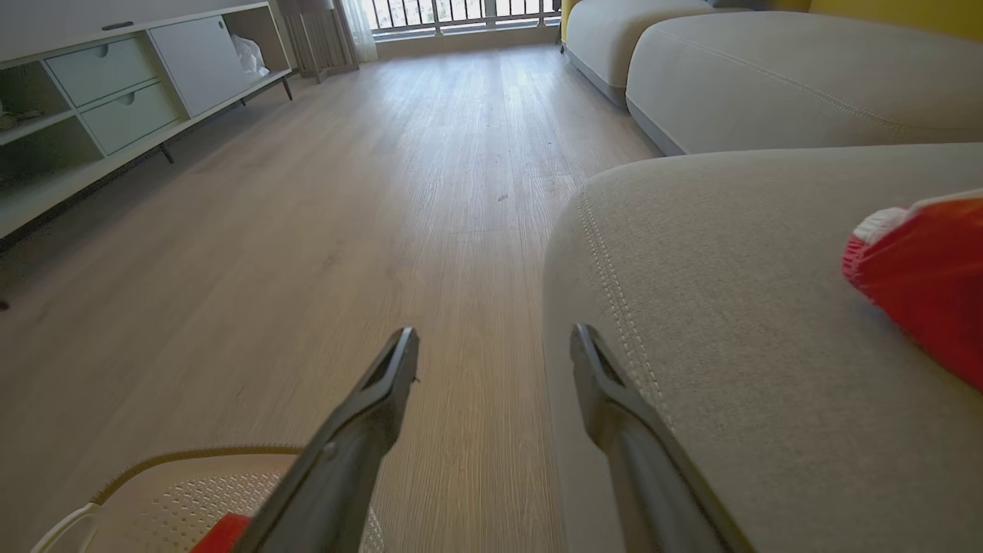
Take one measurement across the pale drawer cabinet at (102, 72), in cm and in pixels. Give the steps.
Actual span ≈ 14.2 cm
Endpoints: (93, 48), (111, 94)
Span in the image = √((111 − 93)² + (94 − 48)²) = 49 px
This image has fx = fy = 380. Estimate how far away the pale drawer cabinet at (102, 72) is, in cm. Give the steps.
Distance from the camera = focal length × actual span ÷ span in the image = 380 × 14.2 ÷ 49 = 110.1 cm
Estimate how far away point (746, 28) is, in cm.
90.9
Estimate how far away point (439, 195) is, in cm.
114.7
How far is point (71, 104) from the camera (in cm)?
106.1
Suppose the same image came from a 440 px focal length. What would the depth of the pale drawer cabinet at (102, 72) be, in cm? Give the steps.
Distance from the camera = focal length × actual span ÷ span in the image = 440 × 14.2 ÷ 49 = 127.5 cm
